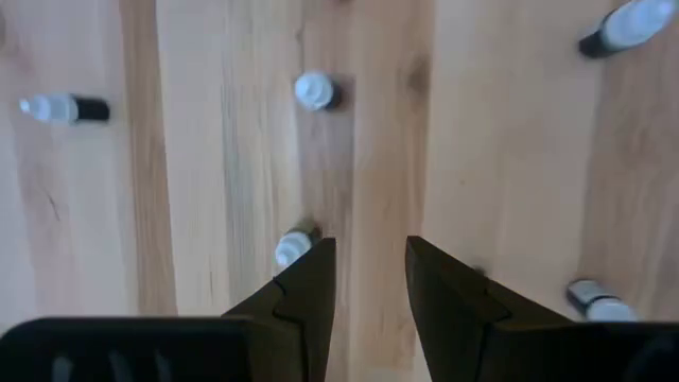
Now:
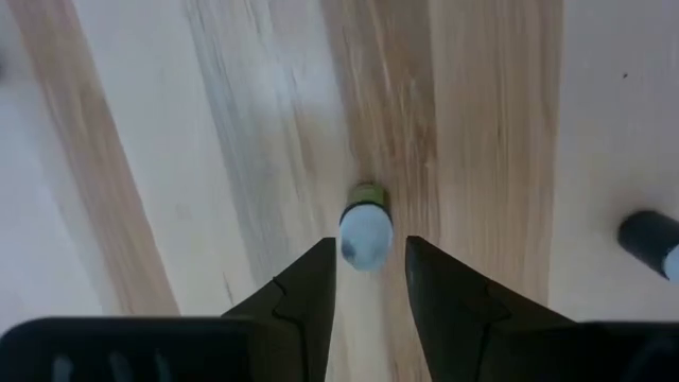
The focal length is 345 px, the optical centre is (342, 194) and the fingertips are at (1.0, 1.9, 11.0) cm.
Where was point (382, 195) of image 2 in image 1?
[315, 229]
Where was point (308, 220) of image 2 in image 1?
[269, 241]
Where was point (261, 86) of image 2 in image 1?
[255, 151]
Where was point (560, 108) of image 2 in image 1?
[426, 193]
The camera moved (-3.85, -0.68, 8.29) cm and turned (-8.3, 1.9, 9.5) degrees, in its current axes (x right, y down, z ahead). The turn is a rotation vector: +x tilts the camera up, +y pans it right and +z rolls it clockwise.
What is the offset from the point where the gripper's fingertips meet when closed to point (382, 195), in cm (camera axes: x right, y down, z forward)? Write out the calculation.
In image 1: (315, 229)
Lens distortion: small
With the camera's turn undone = (315, 229) rotated by (8.3, -1.9, -9.5) degrees = (306, 184)
Disparity in x = 306 − 382 = -76 px
Pixels from centre = 306 − 342 = -36 px
Depth = (focal length × move right − pixels from centre × move ahead) / disparity = (345 × (-3.85) − (-36) × 8.29) / (-76) = (-1328.25 − (-298.44)) / (-76) = -1029.81 / (-76) = 13.6 cm
Right of the camera = (x − centre x) × depth / focal length = (382 − 342) × 13.6 / 345 = 1.6 cm
Down from the camera = (y − centre y) × depth / focal length = (195 − 194) × 13.6 / 345 = 0.0 cm
Offset = (right, down, depth) − fingertips = (1.6, 0.0, 13.6) − (1.0, 1.9, 11.0) = (0.6, -1.9, 2.6) cm
If I closed now, would that point be between the fingertips? no
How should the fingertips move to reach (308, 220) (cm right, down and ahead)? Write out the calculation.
In image 1: (269, 241)
Lens distortion: small
With the camera's turn undone = (269, 241) rotated by (8.3, -1.9, -9.5) degrees = (263, 203)
Disparity in x = 263 − 308 = -45 px
Pixels from centre = 263 − 342 = -79 px
Depth = (focal length × move right − pixels from centre × move ahead) / disparity = (345 × (-3.85) − (-79) × 8.29) / (-45) = (-1328.25 − (-654.91)) / (-45) = -673.34 / (-45) = 15.0 cm
Right of the camera = (x − centre x) × depth / focal length = (308 − 342) × 15.0 / 345 = -1.5 cm
Down from the camera = (y − centre y) × depth / focal length = (220 − 194) × 15.0 / 345 = 1.1 cm
Offset = (right, down, depth) − fingertips = (-1.5, 1.1, 15.0) − (1.0, 1.9, 11.0) = (-2.5, -0.8, 4.0) cm
If I closed now, would that point be between the fingertips? no
